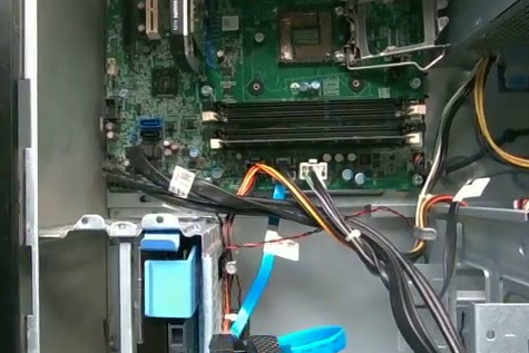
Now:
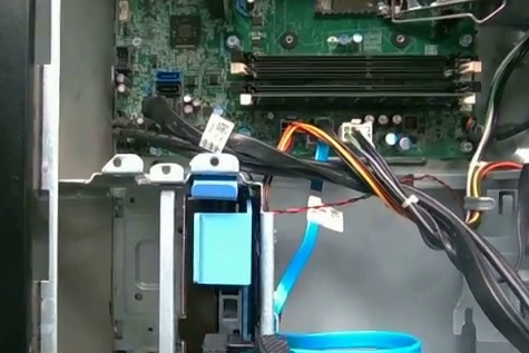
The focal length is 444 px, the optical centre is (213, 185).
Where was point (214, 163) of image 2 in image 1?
[159, 220]
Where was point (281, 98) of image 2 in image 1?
[246, 143]
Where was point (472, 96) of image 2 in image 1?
[416, 137]
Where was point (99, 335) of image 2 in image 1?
[93, 350]
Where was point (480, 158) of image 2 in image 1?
[427, 191]
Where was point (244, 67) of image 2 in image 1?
[214, 115]
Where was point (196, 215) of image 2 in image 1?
[146, 262]
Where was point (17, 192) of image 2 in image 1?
[6, 248]
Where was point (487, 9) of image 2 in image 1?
[431, 56]
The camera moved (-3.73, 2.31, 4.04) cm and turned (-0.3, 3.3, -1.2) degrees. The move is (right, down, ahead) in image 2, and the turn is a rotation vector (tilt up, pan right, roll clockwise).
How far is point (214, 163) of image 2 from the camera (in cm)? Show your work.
Same point in image 1: (159, 220)
Lens distortion: small
Without the rotation = (159, 220) rotated by (0.3, -3.3, 1.2) degrees = (132, 217)
Parallax in x = 132 - 214 = -82 px
Pixels from centre = 132 - 213 = -81 px
Depth = (focal length * move right - pixels from centre * move ahead) / parallax = (444 * (-3.73) - (-81) * 4.04) / (-82) = (-1656.12 - (-327.24)) / (-82) = -1328.88 / (-82) = 16.2 cm
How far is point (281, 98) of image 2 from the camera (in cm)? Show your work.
Same point in image 1: (246, 143)
Lens distortion: small
Without the rotation = (246, 143) rotated by (0.3, -3.3, 1.2) degrees = (221, 141)
Parallax in x = 221 - 281 = -60 px
Pixels from centre = 221 - 213 = 8 px
Depth = (focal length * move right - pixels from centre * move ahead) / parallax = (444 * (-3.73) - 8 * 4.04) / (-60) = (-1656.12 - 32.32) / (-60) = -1688.44 / (-60) = 28.1 cm
